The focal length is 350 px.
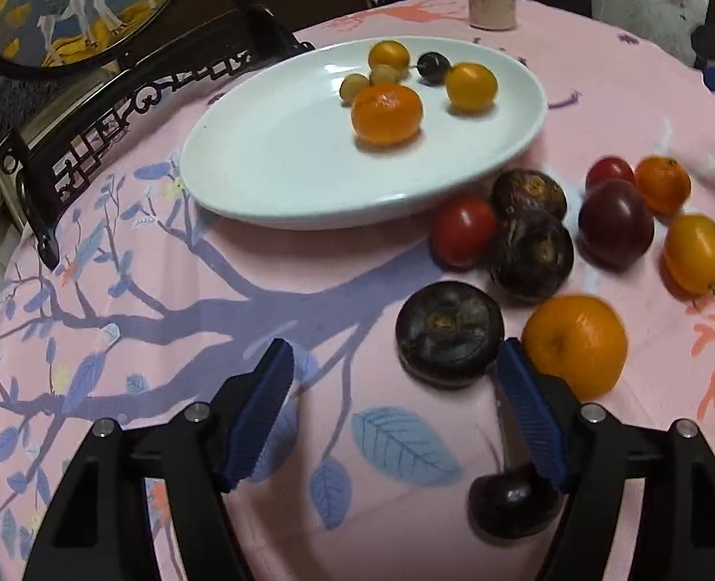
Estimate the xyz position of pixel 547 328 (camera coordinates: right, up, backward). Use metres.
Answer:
(0.061, -0.014, -0.103)

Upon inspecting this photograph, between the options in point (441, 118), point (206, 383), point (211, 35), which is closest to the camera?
point (206, 383)

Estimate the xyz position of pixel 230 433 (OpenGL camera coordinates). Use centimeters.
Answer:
(-3.1, -3.5, -7.7)

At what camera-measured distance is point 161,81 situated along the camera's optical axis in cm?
31.3

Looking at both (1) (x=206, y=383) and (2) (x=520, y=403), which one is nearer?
(2) (x=520, y=403)

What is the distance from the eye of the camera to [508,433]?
0.115 meters

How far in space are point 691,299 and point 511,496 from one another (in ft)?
0.439

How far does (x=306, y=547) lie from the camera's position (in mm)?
106

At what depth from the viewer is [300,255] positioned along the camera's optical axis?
0.600 feet

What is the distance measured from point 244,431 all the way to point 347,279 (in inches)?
3.90

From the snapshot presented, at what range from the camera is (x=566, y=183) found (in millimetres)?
172

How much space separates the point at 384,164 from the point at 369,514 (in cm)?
18.4

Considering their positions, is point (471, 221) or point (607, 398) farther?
point (471, 221)

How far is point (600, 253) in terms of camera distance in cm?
13.1

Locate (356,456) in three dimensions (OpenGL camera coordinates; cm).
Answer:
(-0.2, -6.3, -12.4)

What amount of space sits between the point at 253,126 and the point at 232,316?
17.0 centimetres

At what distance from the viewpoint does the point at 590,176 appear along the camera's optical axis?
0.150m

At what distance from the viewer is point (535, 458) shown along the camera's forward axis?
0.251 feet

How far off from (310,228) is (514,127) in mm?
141

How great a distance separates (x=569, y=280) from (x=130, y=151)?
43.1cm

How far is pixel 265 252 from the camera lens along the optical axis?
0.188m

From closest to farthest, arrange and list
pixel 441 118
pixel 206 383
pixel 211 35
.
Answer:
pixel 206 383
pixel 441 118
pixel 211 35

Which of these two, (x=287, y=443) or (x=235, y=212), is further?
(x=235, y=212)
